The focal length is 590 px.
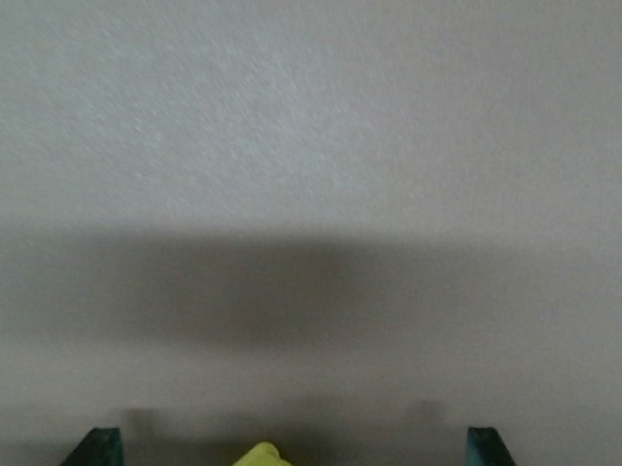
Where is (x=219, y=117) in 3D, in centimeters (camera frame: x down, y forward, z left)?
(-3.2, 16.6, 2.6)

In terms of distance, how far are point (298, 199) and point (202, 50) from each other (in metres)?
0.049

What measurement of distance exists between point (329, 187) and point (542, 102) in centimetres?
7.0

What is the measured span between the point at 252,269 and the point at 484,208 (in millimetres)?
71

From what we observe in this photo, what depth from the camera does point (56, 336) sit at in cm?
16.5

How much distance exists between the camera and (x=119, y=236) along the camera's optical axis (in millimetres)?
165

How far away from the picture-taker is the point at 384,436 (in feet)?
0.576

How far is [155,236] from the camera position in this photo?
0.545ft

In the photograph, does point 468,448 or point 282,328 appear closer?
point 468,448

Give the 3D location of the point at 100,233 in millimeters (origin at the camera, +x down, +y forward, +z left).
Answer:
(0, 165, 58)

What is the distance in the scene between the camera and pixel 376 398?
0.175m

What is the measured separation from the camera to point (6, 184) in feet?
0.530

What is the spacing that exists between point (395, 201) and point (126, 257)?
7.8 cm

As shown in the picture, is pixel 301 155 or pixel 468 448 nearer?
pixel 468 448

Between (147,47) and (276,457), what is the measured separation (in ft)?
0.393

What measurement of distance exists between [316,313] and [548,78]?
0.326 ft

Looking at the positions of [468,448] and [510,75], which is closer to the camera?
[468,448]

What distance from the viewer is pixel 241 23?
0.165 meters

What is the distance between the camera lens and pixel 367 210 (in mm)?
171

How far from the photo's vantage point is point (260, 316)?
17.0 centimetres

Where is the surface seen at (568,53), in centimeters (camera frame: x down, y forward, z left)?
(-5.5, 17.4, -7.8)
